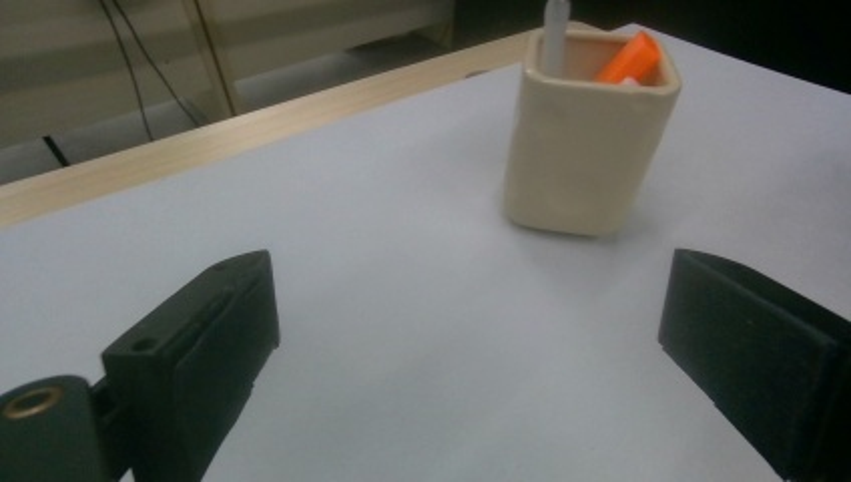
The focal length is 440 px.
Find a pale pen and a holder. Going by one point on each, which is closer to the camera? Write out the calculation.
Pale pen: at (556, 33), depth ≈ 21.4 cm
Holder: at (587, 135), depth ≈ 23.6 cm
Compare the depths: 21.4 < 23.6
Answer: pale pen
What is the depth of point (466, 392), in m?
0.22
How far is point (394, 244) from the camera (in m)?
0.29
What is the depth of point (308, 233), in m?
0.29
